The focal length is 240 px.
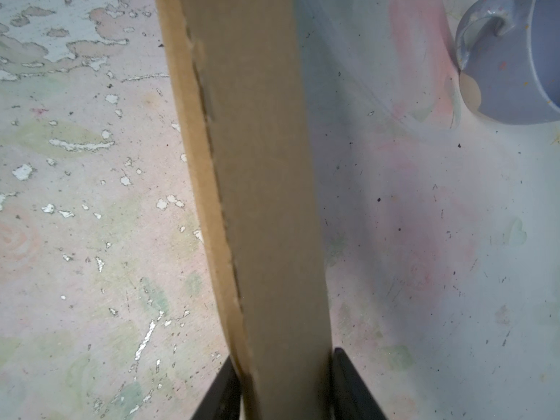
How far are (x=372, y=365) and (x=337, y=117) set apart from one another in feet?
0.816

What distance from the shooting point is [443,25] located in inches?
10.76

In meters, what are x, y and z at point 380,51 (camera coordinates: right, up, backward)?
(0.101, 0.148, -0.253)

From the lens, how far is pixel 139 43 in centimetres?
19.7

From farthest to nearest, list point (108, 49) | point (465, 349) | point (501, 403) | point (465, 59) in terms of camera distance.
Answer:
point (501, 403)
point (465, 349)
point (465, 59)
point (108, 49)

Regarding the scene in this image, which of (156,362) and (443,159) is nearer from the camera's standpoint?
(156,362)

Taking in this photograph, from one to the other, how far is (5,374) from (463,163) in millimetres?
460

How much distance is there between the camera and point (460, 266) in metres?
0.290

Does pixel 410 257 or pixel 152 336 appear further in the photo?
pixel 410 257

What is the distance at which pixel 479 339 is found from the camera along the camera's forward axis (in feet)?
0.995

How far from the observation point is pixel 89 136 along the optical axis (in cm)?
18.9

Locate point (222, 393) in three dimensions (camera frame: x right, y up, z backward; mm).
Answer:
(-17, -50, -70)

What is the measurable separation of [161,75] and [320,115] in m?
0.139

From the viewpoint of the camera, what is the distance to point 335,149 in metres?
0.243

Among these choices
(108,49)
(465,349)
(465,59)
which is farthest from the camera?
(465,349)

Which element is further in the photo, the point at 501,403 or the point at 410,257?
the point at 501,403

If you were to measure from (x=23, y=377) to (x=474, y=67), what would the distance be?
46.2cm

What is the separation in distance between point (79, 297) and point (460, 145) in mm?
399

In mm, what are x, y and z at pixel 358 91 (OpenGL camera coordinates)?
(78, 109, -248)

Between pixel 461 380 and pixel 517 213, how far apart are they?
0.213 m

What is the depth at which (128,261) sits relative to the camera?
19.7cm

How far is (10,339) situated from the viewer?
0.178 meters

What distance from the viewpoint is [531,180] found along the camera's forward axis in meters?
0.318
